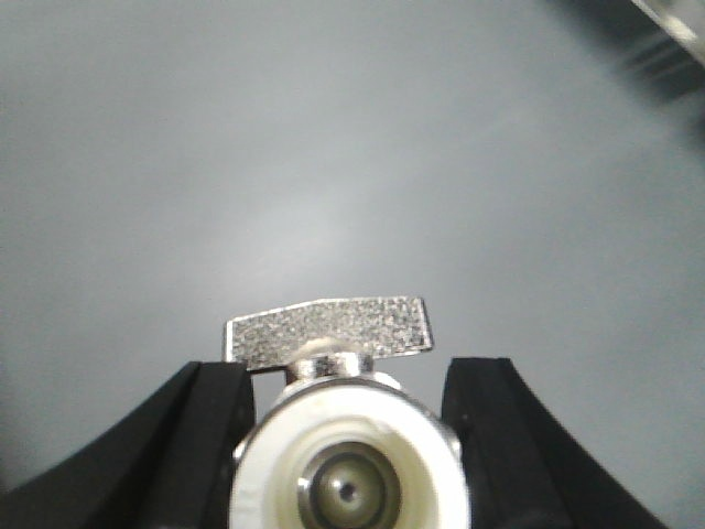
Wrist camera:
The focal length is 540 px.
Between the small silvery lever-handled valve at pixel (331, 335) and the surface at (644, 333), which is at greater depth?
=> The surface at (644, 333).
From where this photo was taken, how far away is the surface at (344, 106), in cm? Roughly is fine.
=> 144 cm.
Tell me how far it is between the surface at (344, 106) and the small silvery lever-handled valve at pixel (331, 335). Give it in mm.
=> 1370 mm.
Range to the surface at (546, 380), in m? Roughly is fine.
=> 1.09 m.
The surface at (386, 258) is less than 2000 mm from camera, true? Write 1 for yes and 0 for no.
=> 1
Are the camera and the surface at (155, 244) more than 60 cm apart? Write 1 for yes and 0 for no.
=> 1
